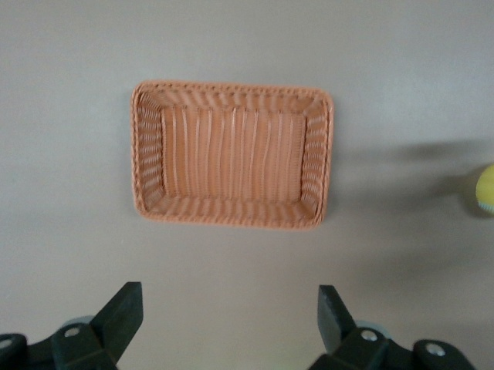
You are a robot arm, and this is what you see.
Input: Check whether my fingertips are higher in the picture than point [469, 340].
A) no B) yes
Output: B
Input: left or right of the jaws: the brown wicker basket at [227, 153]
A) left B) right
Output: A
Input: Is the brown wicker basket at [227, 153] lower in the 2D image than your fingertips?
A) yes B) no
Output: B
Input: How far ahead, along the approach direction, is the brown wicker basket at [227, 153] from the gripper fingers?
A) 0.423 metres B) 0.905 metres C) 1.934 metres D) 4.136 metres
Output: A
